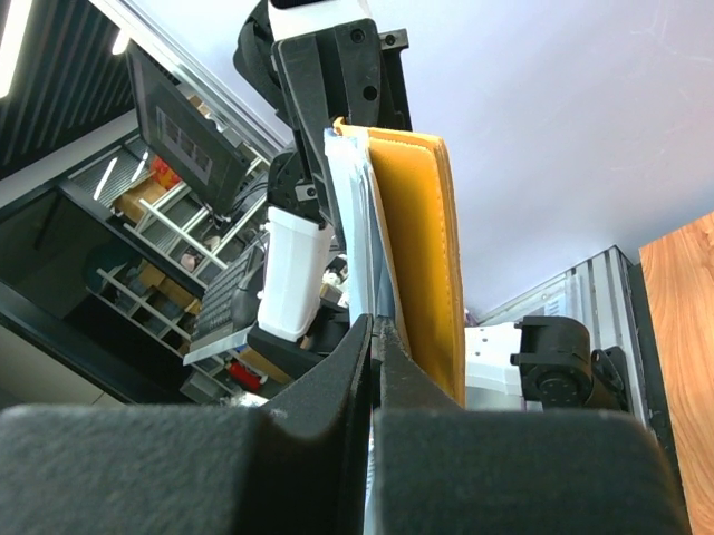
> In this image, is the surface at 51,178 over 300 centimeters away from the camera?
Yes
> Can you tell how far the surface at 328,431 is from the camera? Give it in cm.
6.2 centimeters
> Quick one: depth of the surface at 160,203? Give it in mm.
4275 millimeters
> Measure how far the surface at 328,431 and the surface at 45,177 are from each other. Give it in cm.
476.4 centimeters
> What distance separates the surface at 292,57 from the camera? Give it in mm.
261 millimeters
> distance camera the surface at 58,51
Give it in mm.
3420 millimeters
